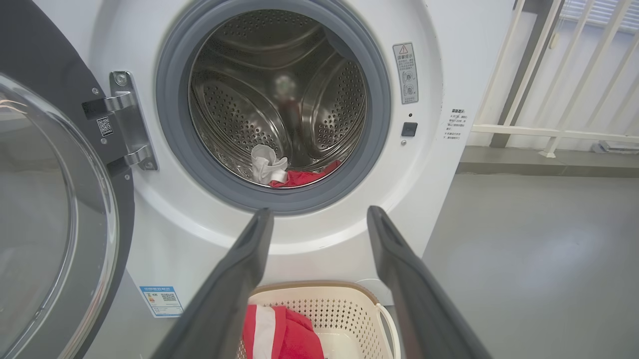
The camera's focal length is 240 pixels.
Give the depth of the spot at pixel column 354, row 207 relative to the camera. About 444 millimetres
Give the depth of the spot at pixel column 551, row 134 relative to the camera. About 1445 millimetres
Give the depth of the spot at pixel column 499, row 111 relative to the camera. About 1450 millimetres
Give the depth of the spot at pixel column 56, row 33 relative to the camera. About 210 millimetres
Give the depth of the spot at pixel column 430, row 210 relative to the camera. About 443 millimetres
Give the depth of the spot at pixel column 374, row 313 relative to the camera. About 476 millimetres
